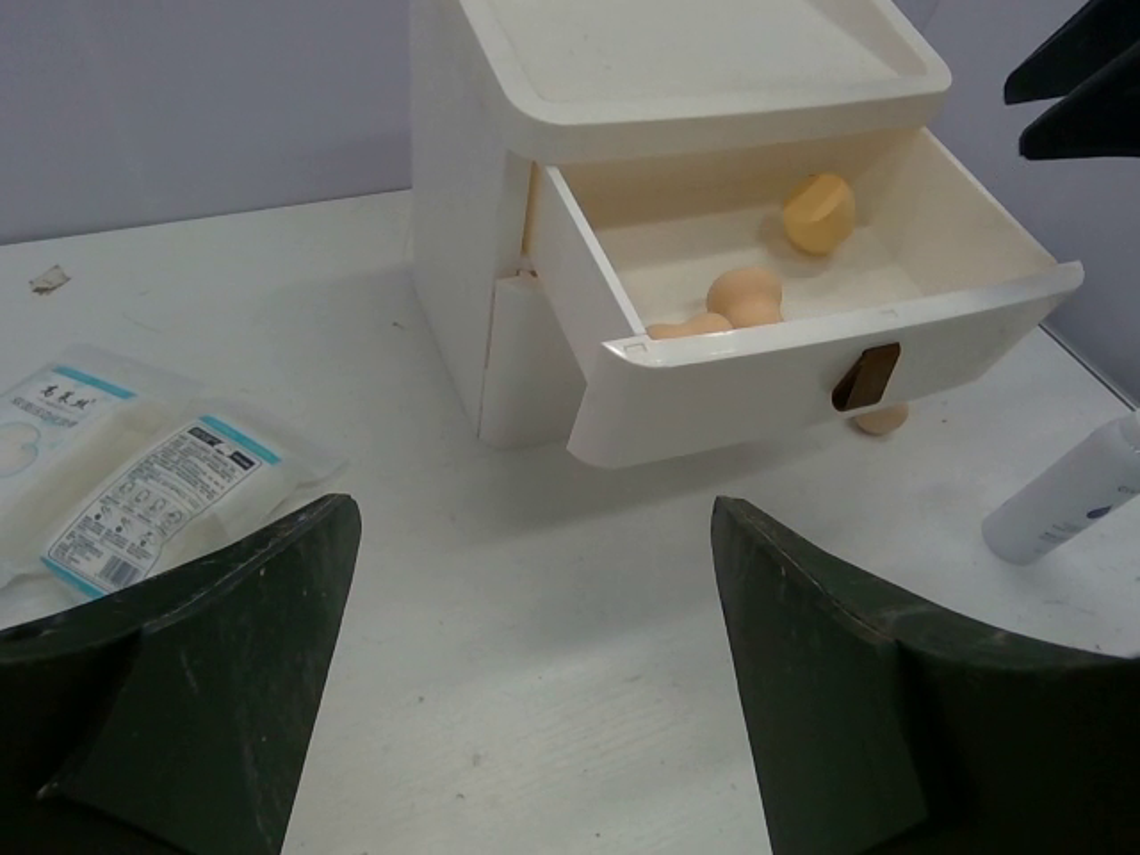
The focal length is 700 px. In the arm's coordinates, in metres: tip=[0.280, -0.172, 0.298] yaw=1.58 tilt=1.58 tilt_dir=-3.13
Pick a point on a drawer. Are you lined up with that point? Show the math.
Drawer: pixel (939, 276)
Going straight down, the gripper lands at: (460, 804)
Gap right in the image: about 0.245 m
Gap up in the image: about 0.250 m
Image right, in the arm's axes = (cos(yaw), sin(yaw)) = (cos(1.58), sin(1.58)) = (-0.009, 1.000)
Image up, in the arm's axes = (-sin(yaw), cos(yaw)) = (-1.000, -0.009)
Move = gap right * image right + gap up * image up = 0.245 * (-0.009, 1.000) + 0.250 * (-1.000, -0.009) = (-0.252, 0.243) m
New position = tip + move = (0.280, -0.172) + (-0.252, 0.243) = (0.028, 0.071) m
Length of the move = sqrt((-0.252)^2 + 0.243^2) = 0.350 m
Lined up (within 0.02 m)? 0.350 >= 0.02, so no
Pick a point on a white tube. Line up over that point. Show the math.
White tube: pixel (1094, 480)
Going straight down, the gripper lands at: (460, 804)
Gap right in the image: about 0.373 m
Gap up in the image: about 0.174 m
Image right, in the arm's axes = (cos(yaw), sin(yaw)) = (cos(1.58), sin(1.58)) = (-0.009, 1.000)
Image up, in the arm's axes = (-sin(yaw), cos(yaw)) = (-1.000, -0.009)
Move = gap right * image right + gap up * image up = 0.373 * (-0.009, 1.000) + 0.174 * (-1.000, -0.009) = (-0.177, 0.371) m
New position = tip + move = (0.280, -0.172) + (-0.177, 0.371) = (0.103, 0.199) m
Length of the move = sqrt((-0.177)^2 + 0.371^2) = 0.411 m
Lined up before the move (within 0.02 m)? 0.411 >= 0.02, so no
